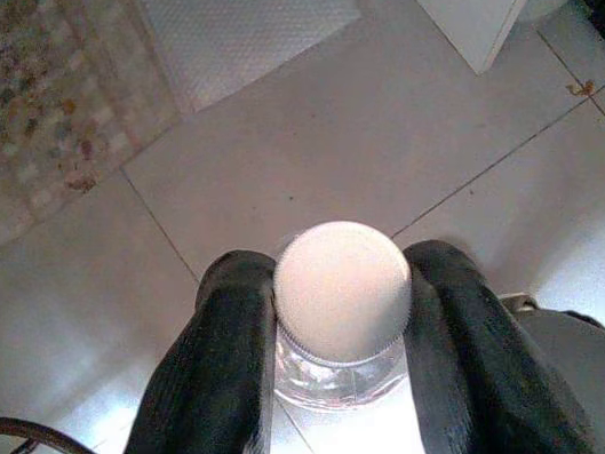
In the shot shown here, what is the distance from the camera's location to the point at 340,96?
0.654 meters

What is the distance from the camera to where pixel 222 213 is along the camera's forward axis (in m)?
0.691

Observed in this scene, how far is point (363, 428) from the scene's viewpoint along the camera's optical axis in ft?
2.107

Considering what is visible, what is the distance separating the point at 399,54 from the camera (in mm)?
637

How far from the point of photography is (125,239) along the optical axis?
72.9cm

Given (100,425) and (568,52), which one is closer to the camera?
(568,52)

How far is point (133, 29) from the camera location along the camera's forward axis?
0.721 meters

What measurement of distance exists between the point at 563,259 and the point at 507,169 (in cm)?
13.4

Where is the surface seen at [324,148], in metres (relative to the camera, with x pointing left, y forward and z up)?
(-0.030, 0.657, 0.110)

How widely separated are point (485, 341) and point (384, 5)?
2.184 feet

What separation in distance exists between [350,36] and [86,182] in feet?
1.523

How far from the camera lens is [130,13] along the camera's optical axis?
72.2cm

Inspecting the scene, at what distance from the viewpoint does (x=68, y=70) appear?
0.752 meters

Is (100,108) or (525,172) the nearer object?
(525,172)

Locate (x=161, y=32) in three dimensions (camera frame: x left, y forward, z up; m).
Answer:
(0.212, 0.709, 0.293)

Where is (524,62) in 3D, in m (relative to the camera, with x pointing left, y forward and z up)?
(-0.287, 0.604, 0.213)

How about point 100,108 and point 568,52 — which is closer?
point 568,52

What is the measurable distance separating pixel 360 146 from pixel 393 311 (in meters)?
0.577

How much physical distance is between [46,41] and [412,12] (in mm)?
577

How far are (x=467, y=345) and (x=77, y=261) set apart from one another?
788 mm

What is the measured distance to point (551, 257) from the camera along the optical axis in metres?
0.590
